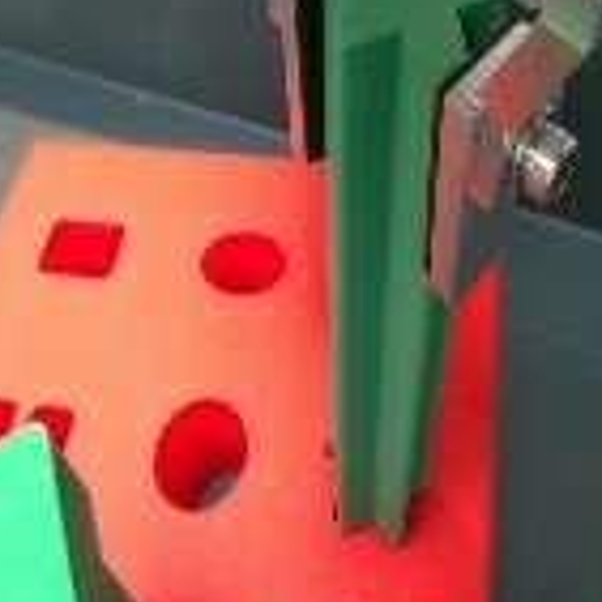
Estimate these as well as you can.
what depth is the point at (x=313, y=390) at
It's about 10.3 inches away.
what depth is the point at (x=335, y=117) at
It's about 5.3 inches away.
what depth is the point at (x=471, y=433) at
It's about 9.6 inches away.
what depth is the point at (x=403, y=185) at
It's about 5.7 inches away.
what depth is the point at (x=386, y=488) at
It's about 8.5 inches away.
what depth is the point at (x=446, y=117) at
It's about 4.4 inches away.
